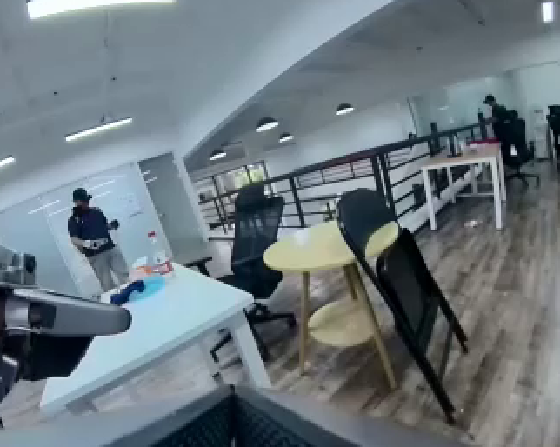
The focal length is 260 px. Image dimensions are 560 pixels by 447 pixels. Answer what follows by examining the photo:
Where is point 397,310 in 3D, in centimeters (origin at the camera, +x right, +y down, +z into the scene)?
(39.9, 28.0, 82.6)

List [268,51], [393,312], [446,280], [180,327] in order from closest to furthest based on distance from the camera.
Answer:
1. [180,327]
2. [393,312]
3. [446,280]
4. [268,51]

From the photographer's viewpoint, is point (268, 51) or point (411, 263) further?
point (268, 51)

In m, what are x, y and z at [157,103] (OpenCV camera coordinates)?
(-2.580, -2.693, 5.156)

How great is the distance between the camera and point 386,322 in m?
1.548

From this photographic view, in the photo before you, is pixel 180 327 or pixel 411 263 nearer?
pixel 180 327

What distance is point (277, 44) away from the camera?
2827mm

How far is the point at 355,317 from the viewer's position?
4.117ft

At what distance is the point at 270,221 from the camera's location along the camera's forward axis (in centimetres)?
182.8

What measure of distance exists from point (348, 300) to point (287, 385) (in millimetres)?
578

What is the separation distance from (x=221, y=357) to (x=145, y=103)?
17.950 feet

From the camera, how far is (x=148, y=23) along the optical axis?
9.563 ft

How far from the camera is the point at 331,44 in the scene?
2.431m

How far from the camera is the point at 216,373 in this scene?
1.460 metres

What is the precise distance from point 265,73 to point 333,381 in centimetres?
332.5

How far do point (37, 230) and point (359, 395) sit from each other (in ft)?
19.388

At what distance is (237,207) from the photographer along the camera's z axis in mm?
2040

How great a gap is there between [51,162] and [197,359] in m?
5.089

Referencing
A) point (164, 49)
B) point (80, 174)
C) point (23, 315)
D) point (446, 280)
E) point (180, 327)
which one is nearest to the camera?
point (23, 315)

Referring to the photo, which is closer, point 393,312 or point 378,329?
point 393,312

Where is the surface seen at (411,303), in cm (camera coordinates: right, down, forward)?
(52.6, 30.2, 97.2)

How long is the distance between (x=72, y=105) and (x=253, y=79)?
339.5cm

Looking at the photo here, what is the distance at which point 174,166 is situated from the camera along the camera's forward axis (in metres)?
5.610
